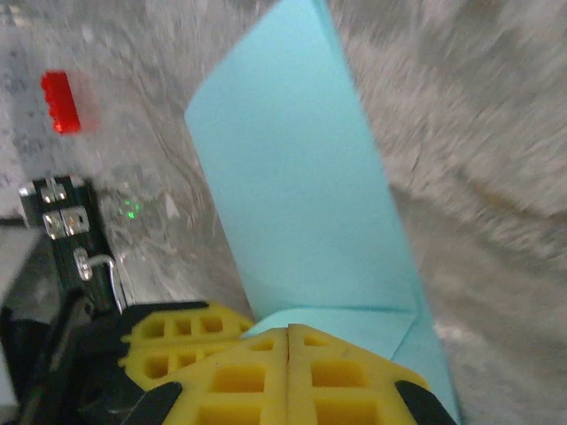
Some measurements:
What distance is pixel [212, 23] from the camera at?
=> It's roughly 0.144 metres from the lens.
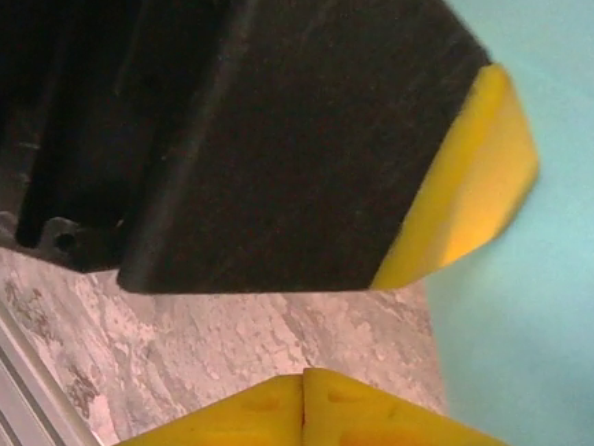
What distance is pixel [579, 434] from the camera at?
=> It's roughly 0.104 metres from the lens.
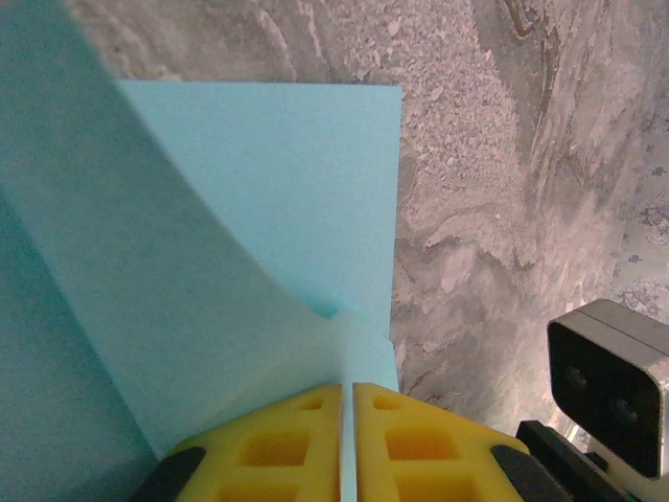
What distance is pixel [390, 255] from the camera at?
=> It's roughly 0.101 metres from the lens.
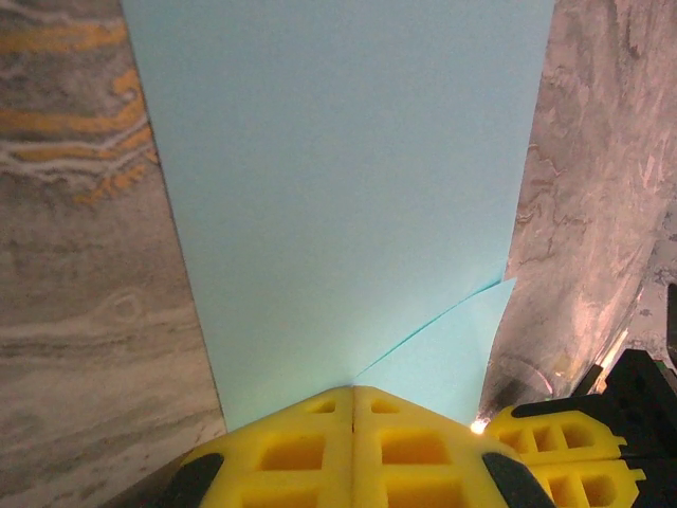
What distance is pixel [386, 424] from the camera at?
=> It's roughly 0.072 metres from the lens.
